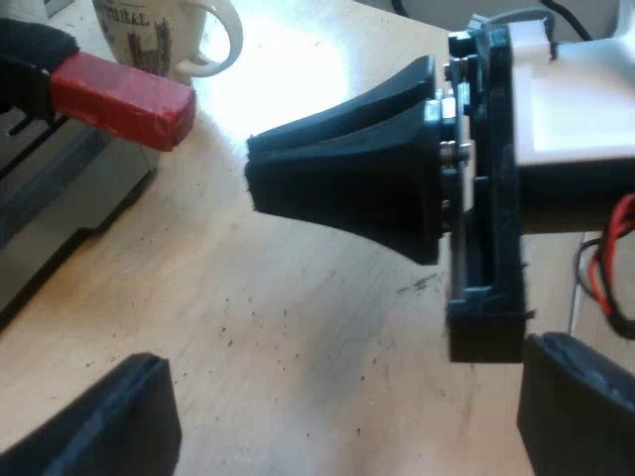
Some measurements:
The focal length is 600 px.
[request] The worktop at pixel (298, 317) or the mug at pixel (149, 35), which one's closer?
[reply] the worktop
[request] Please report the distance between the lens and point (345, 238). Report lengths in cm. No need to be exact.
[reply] 38 cm
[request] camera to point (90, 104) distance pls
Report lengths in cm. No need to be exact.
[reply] 21 cm
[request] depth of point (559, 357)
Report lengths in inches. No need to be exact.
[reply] 4 in
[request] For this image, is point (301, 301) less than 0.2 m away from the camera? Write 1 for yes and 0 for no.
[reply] 0
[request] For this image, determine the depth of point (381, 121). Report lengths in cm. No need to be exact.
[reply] 21 cm
